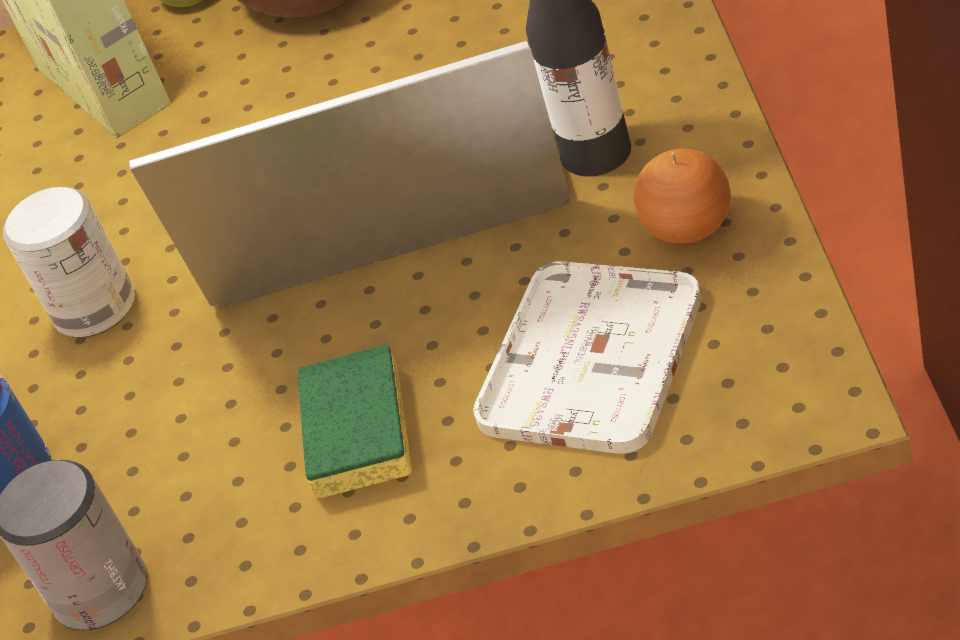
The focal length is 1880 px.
What's the distance between the sponge at [353, 422] and the laptop at [359, 177]? 0.20 m.
What depth does the camera see the laptop at [359, 177] at? 1.45 m.
Give me the depth of the surface at [284, 251]. 1.51 m.
dist the can at [71, 544] to the surface at [727, 279]? 0.53 m.
What is the depth value of the surface at [614, 272]? 1.46 m.
the depth at the can at [71, 544]? 1.28 m.
i need the depth for the sponge at [353, 422] 1.39 m.
Can you estimate how far the surface at [81, 162] is from the surface at [100, 342]? 0.25 m.
